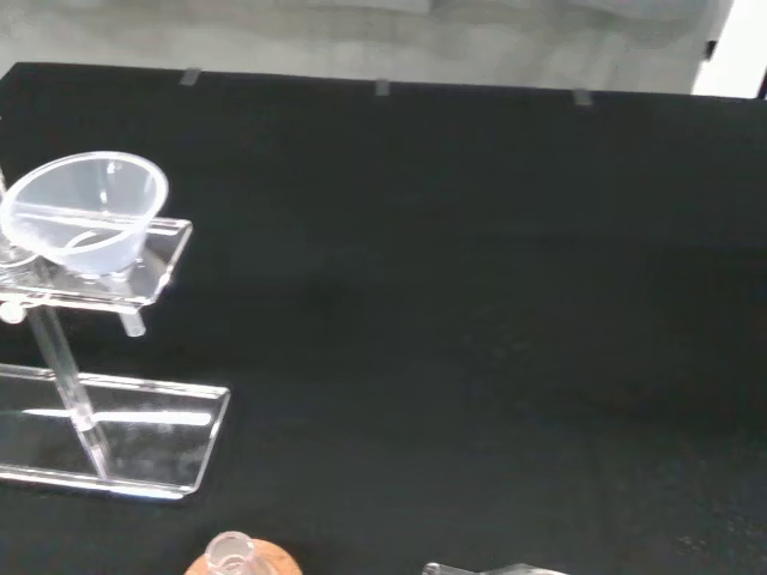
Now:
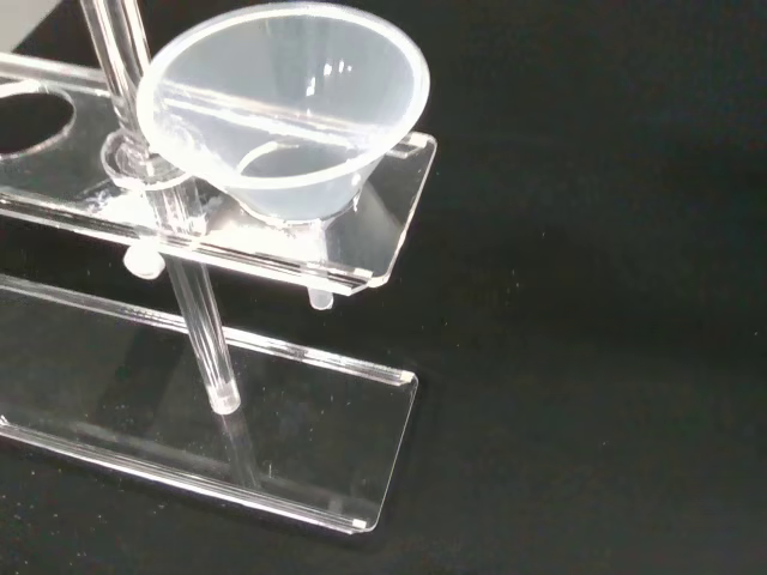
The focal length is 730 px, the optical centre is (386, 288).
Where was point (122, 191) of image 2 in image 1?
out of view
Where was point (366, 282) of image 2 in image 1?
[142, 303]
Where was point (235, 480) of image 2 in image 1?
[94, 474]
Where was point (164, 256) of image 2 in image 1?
[25, 309]
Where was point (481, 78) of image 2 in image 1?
[284, 178]
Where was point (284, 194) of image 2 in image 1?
[86, 257]
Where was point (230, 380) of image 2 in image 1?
[84, 403]
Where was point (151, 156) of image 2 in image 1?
[12, 247]
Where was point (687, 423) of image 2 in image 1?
[416, 398]
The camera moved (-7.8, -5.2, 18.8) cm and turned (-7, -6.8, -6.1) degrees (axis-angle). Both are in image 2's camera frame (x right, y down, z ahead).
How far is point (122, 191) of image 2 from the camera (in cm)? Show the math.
In image 1: out of view, so can't triangulate
Depth by eye ≈ 25.7 cm
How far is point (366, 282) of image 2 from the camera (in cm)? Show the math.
In image 1: (142, 303)
Lens distortion: small
With the camera's turn undone = (142, 303) rotated by (7, 6.8, 6.1) degrees = (238, 194)
Disparity in x = 238 − 366 = -128 px
Pixels from centre = 238 − 386 = -148 px
Depth = (focal length × move right − pixels from centre × move ahead) / disparity = (730 × (-7.8) − (-148) × 18.8) / (-128) = (-5694 − (-2782.4)) / (-128) = -2911.6 / (-128) = 22.7 cm
